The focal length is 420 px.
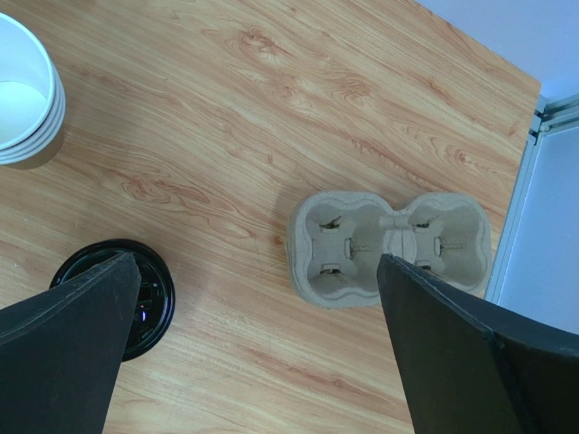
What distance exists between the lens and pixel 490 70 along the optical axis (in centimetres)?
54.8

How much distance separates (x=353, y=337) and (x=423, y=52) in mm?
342

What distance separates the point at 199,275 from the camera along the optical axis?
399mm

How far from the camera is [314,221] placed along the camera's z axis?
15.85 inches

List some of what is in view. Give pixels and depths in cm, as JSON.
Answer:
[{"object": "cardboard cup carrier", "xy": [388, 235], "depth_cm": 40.3}]

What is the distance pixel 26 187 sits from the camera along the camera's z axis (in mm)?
352

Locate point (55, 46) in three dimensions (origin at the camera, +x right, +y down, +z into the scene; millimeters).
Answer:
(-213, -155, 368)

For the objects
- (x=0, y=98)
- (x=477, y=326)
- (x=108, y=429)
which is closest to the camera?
(x=477, y=326)

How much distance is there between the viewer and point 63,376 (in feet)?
0.299

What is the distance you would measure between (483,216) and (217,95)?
295 mm

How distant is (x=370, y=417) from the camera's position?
0.451 metres

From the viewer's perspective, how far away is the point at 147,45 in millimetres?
399

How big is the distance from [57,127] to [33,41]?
2.10 inches

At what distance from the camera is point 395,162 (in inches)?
19.19

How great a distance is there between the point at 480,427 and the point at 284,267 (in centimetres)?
34.9

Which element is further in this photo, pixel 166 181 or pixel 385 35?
pixel 385 35

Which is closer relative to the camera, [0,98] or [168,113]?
[0,98]

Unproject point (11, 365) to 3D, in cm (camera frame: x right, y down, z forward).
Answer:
(-5.0, 2.7, 7.2)
